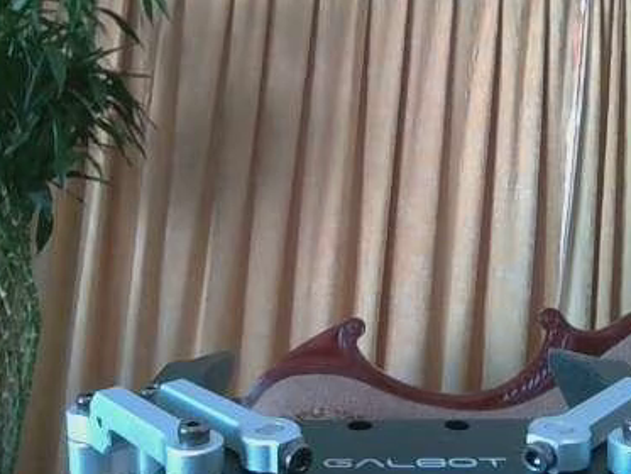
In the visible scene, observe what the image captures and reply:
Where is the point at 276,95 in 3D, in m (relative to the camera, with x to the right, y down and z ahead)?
(-0.145, -0.533, 2.504)

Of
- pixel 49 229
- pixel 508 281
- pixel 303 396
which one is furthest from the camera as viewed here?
pixel 508 281

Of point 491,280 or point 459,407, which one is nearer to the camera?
point 459,407

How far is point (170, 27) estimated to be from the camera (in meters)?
2.547

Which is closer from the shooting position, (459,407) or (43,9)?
(459,407)

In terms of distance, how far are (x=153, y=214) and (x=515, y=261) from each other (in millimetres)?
1344

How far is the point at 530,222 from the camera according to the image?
2.354 m

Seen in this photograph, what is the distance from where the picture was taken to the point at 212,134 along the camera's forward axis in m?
2.523

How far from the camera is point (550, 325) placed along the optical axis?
1.848 m

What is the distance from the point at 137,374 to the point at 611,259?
1.764 meters

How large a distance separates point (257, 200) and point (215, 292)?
0.375 m

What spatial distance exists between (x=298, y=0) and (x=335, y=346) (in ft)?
4.430

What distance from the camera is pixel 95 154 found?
8.328 ft

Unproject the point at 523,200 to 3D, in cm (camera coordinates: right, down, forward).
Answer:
(75.1, -13.1, 236.0)

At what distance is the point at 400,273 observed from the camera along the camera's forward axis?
2421 millimetres

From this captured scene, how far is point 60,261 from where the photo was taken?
100.55 inches

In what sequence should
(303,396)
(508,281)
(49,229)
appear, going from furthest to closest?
(508,281)
(49,229)
(303,396)

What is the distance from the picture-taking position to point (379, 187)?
2440 mm

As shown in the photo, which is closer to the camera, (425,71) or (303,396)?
(303,396)

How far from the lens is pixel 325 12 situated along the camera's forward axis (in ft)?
8.175

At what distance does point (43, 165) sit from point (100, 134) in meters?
0.709

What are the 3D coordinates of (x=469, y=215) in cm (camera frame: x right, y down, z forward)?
(56.1, -7.7, 239.6)

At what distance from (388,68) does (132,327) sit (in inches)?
52.93
